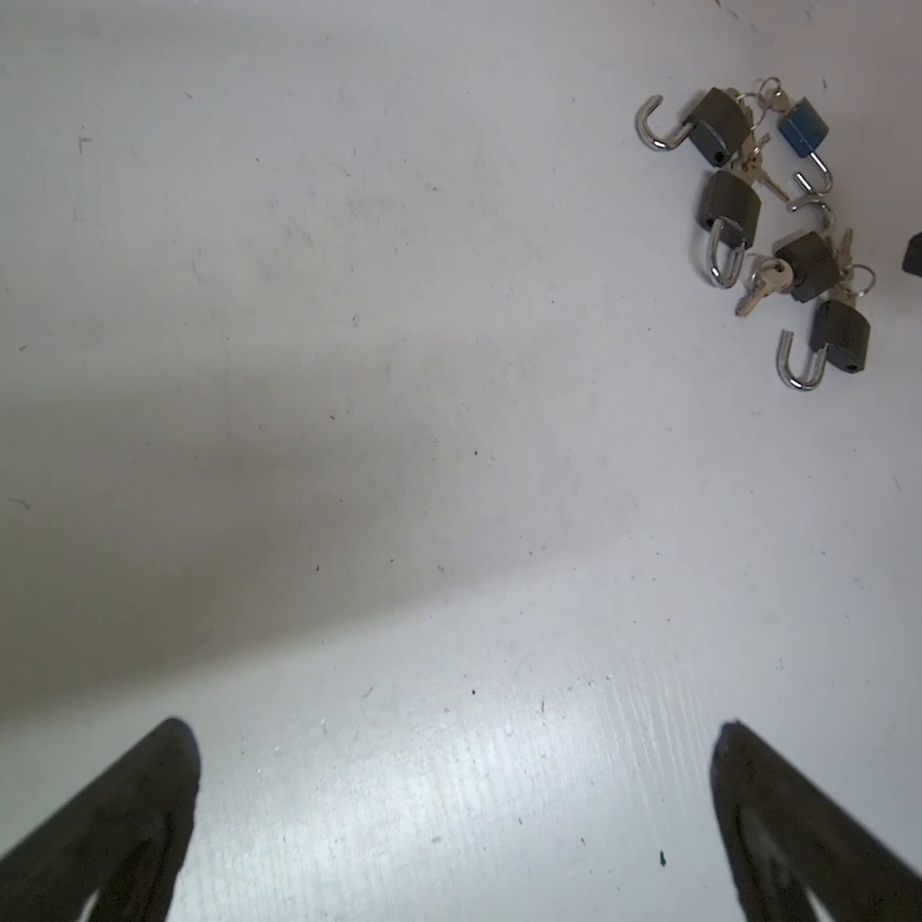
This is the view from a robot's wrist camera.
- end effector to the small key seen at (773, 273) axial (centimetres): 22.8
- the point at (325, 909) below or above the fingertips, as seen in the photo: below
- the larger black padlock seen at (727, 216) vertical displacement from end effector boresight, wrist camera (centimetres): 7.4 up
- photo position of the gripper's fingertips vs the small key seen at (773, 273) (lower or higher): lower
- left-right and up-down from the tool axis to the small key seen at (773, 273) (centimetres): 17.6 to the right, 4.7 up
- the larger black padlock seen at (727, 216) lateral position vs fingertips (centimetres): 14.5 to the right
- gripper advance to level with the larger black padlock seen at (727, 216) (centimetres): 23.1
